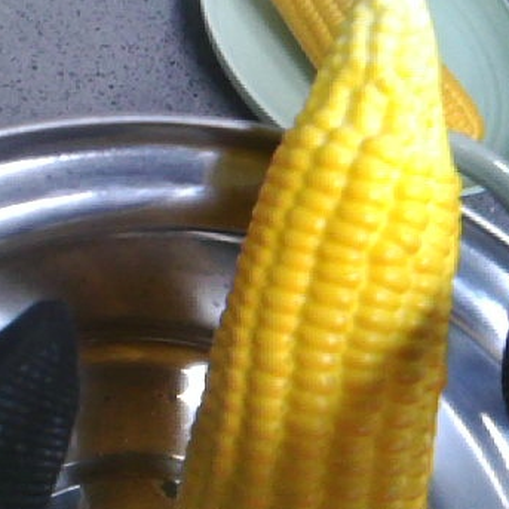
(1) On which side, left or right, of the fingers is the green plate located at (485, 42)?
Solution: right
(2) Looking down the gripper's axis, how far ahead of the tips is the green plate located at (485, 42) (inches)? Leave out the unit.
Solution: 11.9
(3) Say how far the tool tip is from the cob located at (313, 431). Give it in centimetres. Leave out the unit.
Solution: 1.7
